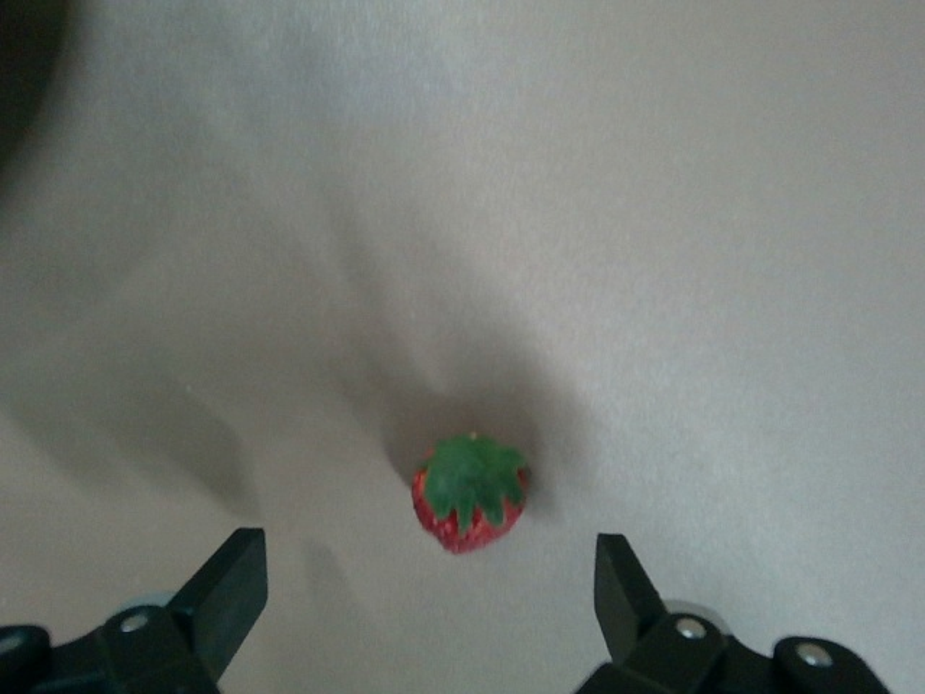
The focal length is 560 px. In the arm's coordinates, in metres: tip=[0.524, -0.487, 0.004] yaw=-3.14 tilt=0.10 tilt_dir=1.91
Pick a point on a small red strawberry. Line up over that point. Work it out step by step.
Small red strawberry: pixel (470, 483)
Where the gripper would land: (432, 547)
Error right in the picture ~ 0.011 m
Error up in the picture ~ 0.032 m
Picture right, in the arm's axes = (cos(yaw), sin(yaw)) = (cos(-3.14), sin(-3.14)) = (-1.000, -0.002)
Picture up, in the arm's axes = (-sin(yaw), cos(yaw)) = (0.002, -1.000)
Move = error right * picture right + error up * picture up = 0.011 * (-1.000, -0.002) + 0.032 * (0.002, -1.000) = (-0.011, -0.032) m
Target = tip + move = (0.524, -0.487) + (-0.011, -0.032) = (0.513, -0.519) m
Length of the move = sqrt((-0.011)**2 + (-0.032)**2) = 0.034 m
Already lined up (within 0.02 m)? 0.034 >= 0.02, so no
